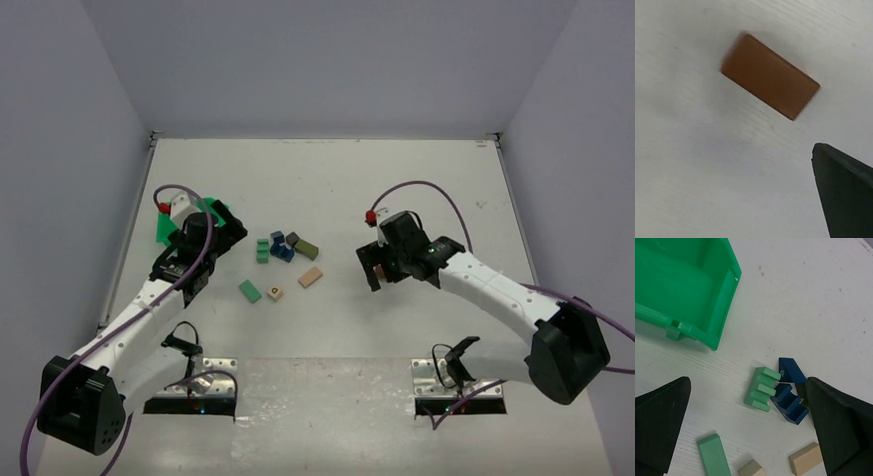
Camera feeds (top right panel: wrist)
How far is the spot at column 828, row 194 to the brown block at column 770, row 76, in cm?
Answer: 8.6 centimetres
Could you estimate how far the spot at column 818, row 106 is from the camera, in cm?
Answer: 23.4 centimetres
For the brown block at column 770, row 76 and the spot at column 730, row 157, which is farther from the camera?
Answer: the spot at column 730, row 157
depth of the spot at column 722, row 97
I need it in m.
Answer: 0.225 metres
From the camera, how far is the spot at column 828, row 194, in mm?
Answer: 131 millimetres
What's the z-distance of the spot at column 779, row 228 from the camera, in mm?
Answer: 269 millimetres
